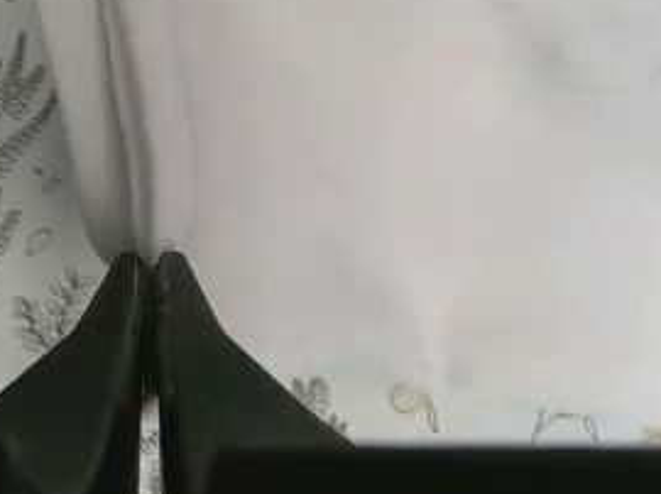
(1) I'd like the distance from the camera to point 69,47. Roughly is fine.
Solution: 18 cm, roughly.
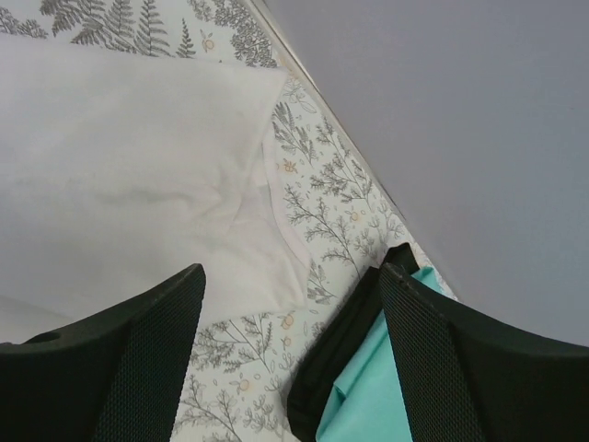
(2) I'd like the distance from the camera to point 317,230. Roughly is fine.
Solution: 37 cm, roughly.
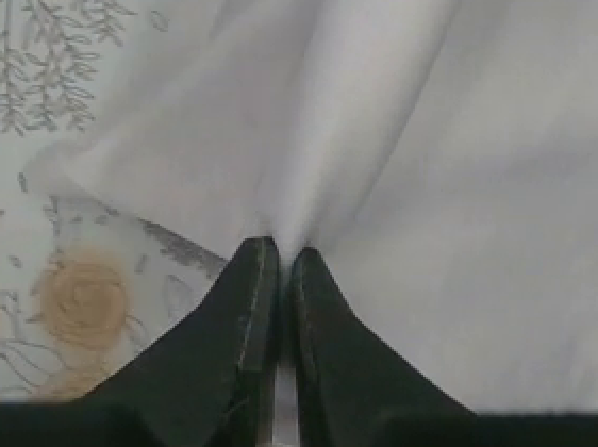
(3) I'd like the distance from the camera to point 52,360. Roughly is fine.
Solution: 27 cm, roughly.
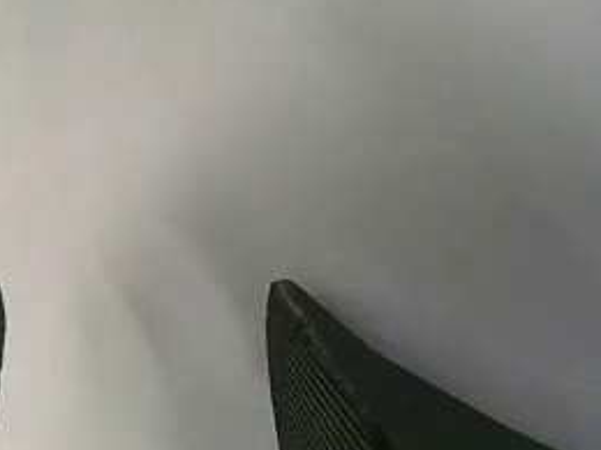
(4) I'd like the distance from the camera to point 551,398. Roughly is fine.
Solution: 14 cm, roughly.
